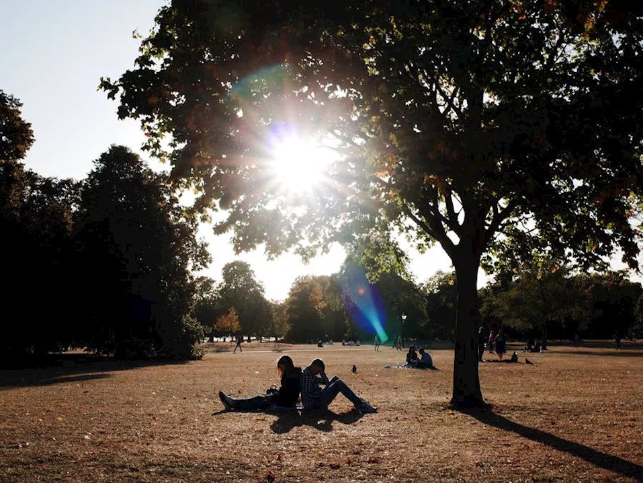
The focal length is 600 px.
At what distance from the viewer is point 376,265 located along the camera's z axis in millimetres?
20577

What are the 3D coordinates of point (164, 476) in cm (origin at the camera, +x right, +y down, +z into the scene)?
(-197, 297, 779)

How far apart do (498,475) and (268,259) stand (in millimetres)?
8894

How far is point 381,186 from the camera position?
1240 cm

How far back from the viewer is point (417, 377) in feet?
83.6

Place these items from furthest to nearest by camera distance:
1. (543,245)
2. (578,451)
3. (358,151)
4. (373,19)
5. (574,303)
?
(574,303) → (543,245) → (358,151) → (373,19) → (578,451)

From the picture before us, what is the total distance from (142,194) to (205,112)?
116 feet

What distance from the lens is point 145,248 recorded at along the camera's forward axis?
44387 mm

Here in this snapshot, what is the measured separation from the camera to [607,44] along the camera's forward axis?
13.0 m

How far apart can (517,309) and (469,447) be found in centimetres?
6960

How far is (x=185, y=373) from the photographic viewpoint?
29.2m

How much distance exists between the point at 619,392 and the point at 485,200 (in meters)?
9.04

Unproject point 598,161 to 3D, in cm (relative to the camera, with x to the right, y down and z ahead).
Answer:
(489, -142, 1037)

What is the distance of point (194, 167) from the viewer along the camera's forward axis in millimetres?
13103

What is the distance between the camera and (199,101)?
1133 cm

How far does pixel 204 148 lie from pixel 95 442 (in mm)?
5493

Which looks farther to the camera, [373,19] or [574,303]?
[574,303]

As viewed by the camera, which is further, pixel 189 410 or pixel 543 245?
pixel 543 245

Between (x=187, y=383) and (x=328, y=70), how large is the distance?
15.1 metres

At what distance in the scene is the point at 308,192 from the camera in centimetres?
1429

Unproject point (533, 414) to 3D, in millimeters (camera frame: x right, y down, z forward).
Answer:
(4954, 4024, 13831)

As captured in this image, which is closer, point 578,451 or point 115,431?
point 578,451

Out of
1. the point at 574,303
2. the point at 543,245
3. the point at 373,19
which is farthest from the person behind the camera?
the point at 574,303
